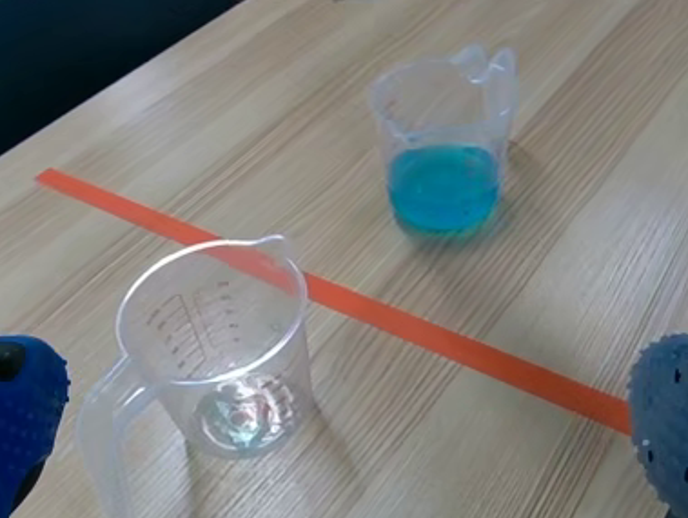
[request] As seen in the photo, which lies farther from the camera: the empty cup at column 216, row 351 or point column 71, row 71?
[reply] point column 71, row 71
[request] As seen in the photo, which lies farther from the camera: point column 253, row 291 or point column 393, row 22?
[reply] point column 393, row 22
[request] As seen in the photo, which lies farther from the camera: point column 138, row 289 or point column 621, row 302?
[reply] point column 621, row 302
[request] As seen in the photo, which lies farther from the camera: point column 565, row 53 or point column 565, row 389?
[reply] point column 565, row 53
